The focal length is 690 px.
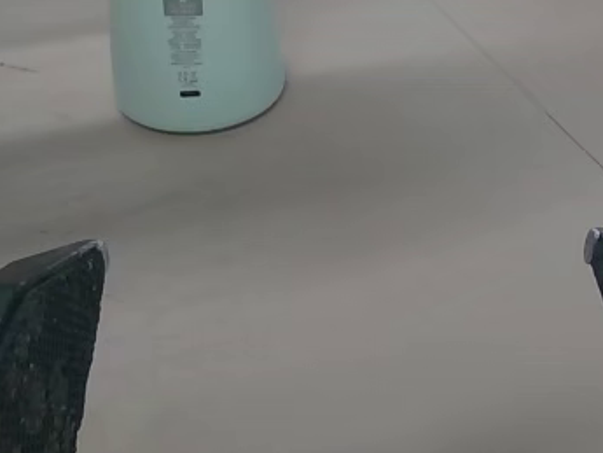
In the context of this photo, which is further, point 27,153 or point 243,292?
point 27,153

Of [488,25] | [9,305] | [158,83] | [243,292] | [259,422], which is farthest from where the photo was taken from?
[488,25]

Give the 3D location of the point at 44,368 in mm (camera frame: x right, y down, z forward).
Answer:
(-28, 16, 76)

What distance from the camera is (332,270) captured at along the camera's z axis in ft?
0.792

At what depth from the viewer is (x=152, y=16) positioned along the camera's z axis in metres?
0.272

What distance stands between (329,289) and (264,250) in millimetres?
30

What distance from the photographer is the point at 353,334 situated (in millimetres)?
220

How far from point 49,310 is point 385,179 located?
21.5cm

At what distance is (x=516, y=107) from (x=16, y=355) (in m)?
0.292

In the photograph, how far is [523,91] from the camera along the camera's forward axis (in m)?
0.334

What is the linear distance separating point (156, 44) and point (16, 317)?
0.743 ft

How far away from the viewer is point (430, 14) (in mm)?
396

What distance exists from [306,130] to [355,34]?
9.7 cm

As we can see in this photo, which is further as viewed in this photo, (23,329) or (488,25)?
(488,25)

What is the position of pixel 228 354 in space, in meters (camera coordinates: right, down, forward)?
(-0.023, 0.040, 0.214)

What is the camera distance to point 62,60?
0.353m

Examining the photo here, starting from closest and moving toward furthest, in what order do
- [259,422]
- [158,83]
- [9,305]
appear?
[9,305]
[259,422]
[158,83]

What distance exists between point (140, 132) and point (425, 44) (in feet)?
0.533

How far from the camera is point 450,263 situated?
0.244m

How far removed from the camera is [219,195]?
0.272 meters

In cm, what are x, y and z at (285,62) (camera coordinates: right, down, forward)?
(-0.8, -8.4, 35.1)

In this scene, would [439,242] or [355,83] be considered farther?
[355,83]

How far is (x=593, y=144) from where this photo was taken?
0.300 metres
